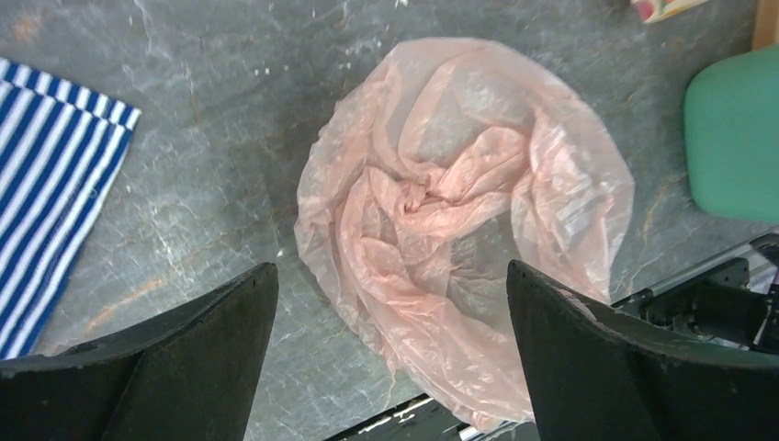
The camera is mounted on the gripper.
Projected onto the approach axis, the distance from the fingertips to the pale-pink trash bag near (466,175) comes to 15.2 centimeters.
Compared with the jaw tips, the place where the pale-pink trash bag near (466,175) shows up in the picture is higher.
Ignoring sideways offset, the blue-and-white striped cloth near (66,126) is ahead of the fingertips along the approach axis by 11.6 centimeters.
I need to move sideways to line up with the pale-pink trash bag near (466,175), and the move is 6.0 centimeters right.
